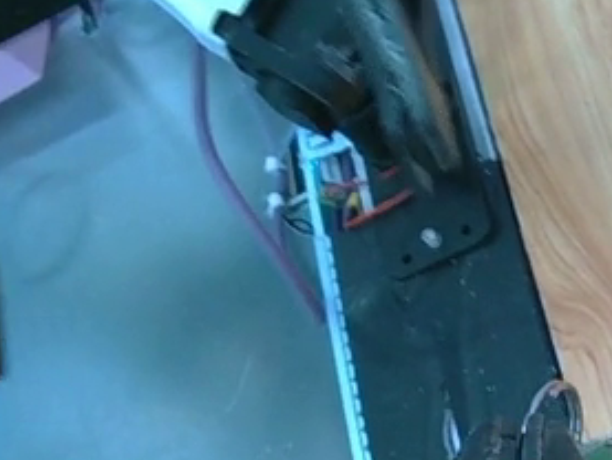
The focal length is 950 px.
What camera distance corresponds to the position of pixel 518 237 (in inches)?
20.54

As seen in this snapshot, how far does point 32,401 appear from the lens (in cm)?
72.3

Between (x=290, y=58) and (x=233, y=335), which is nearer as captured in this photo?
(x=290, y=58)

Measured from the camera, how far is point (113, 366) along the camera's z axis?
0.684m

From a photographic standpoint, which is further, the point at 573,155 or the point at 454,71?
the point at 454,71

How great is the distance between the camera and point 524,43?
0.569 meters

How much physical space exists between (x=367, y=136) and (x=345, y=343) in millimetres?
121

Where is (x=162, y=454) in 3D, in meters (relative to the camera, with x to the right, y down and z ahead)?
(-0.089, 0.143, 0.626)

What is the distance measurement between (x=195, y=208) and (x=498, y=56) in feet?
0.783

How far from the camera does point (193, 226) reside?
0.684 metres

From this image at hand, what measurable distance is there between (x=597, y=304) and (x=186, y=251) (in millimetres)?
305

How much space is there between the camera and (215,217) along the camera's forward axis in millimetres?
673

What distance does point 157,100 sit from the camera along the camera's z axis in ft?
2.488

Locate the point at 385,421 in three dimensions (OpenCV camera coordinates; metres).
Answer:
(0.044, 0.106, 0.527)

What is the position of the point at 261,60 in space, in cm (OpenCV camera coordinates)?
(-1.8, -7.9, 47.5)

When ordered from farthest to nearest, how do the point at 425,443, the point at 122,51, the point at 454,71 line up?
the point at 122,51 → the point at 454,71 → the point at 425,443

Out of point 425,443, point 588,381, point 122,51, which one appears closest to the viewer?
point 588,381

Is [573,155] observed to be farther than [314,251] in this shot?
No

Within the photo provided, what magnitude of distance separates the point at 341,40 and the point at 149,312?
28.0 centimetres

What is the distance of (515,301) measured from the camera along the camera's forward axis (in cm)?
50.6

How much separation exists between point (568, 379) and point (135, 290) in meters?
0.336

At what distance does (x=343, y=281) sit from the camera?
0.583m

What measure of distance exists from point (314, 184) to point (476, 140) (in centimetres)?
11.6
